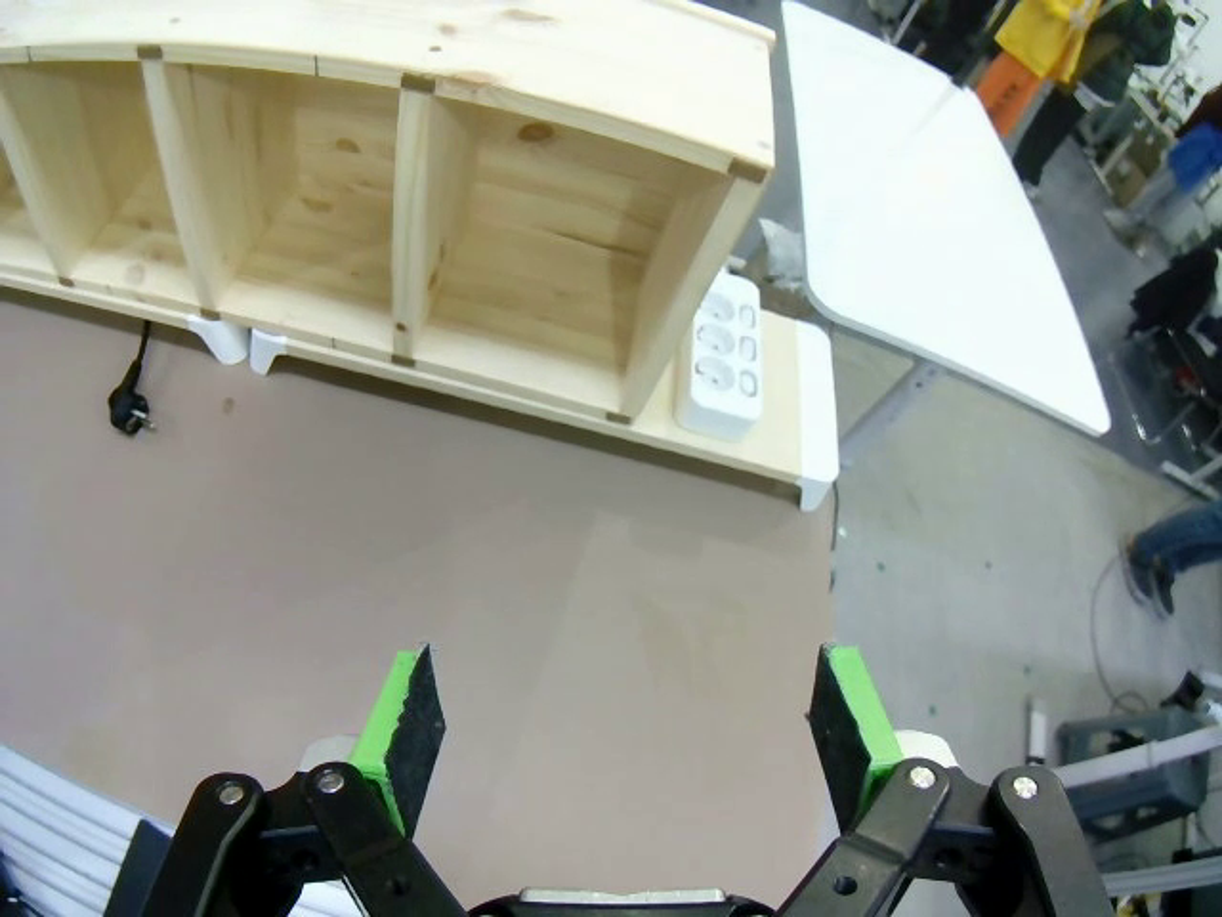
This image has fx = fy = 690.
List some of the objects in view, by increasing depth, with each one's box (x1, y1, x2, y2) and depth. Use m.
1. black power plug: [107, 321, 157, 436], 0.508 m
2. white power strip: [676, 271, 764, 439], 0.606 m
3. wooden cubby shelf: [0, 0, 773, 422], 0.618 m
4. white table: [783, 2, 1109, 464], 1.022 m

